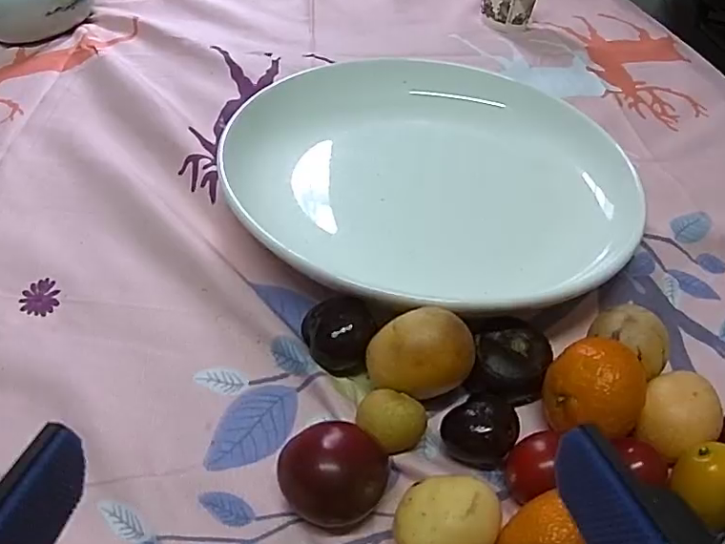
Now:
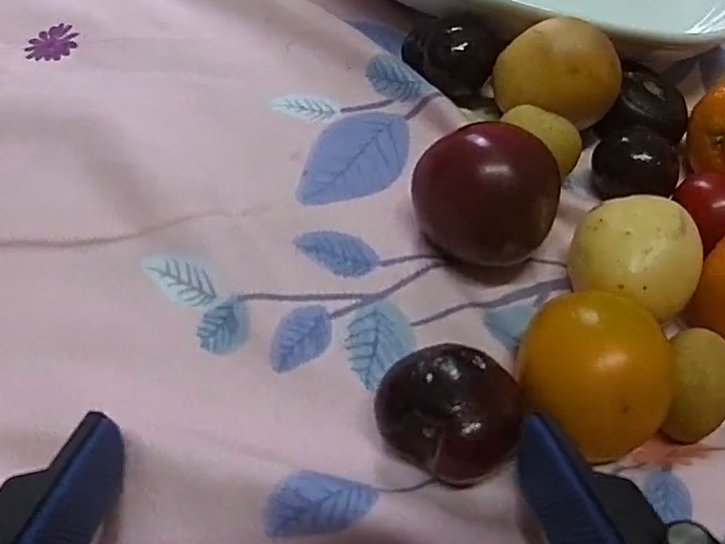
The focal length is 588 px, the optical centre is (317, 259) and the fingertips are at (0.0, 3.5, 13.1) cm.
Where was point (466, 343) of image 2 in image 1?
out of view
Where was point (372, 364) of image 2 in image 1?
out of view
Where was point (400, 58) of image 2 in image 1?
[298, 336]
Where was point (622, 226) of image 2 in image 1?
[422, 507]
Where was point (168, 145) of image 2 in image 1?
[118, 414]
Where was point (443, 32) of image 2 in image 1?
[329, 318]
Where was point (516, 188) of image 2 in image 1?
[343, 480]
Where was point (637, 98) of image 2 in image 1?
[497, 361]
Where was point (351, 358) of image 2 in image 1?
out of view
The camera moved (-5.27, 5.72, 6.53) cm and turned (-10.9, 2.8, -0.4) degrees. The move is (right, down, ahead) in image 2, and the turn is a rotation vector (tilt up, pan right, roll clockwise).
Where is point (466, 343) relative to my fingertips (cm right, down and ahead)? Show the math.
Same point in image 1: out of view, so can't triangulate
Depth ≈ 14.5 cm
Right of the camera = (x - centre x) · depth / focal length = (466 - 317) · 14.5 / 588 = 3.7 cm
Down from the camera = (y - centre y) · depth / focal length = (343 - 259) · 14.5 / 588 = 2.1 cm
Offset = (right, down, depth) - fingertips = (3.7, 2.1, 14.5) - (0.0, 3.5, 13.1) = (3.7, -1.4, 1.4) cm
Between the fingers? no
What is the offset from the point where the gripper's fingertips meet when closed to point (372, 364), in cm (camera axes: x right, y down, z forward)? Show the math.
Same point in image 1: out of view, so can't triangulate
Depth ≈ 14.2 cm
Right of the camera = (x - centre x) · depth / focal length = (372 - 317) · 14.2 / 588 = 1.3 cm
Down from the camera = (y - centre y) · depth / focal length = (364 - 259) · 14.2 / 588 = 2.5 cm
Offset = (right, down, depth) - fingertips = (1.3, 2.5, 14.2) - (0.0, 3.5, 13.1) = (1.3, -1.0, 1.1) cm
Between the fingers? maybe
